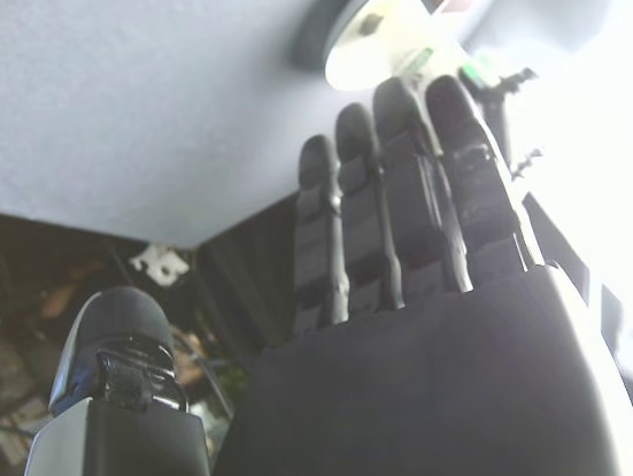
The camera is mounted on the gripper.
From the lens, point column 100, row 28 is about 24.1 centimeters away.
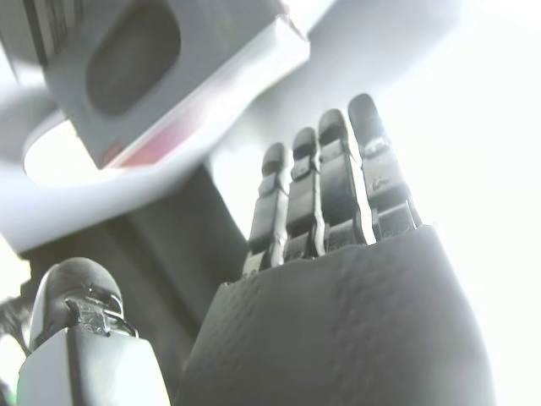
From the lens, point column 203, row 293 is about 91.8 centimeters away.
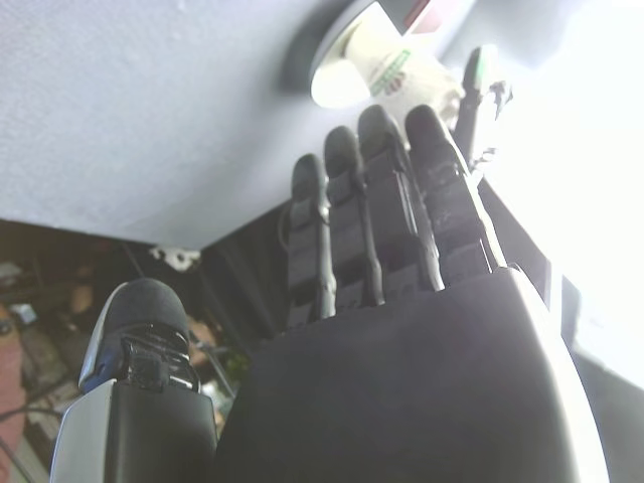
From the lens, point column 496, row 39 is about 57.0 centimeters away.
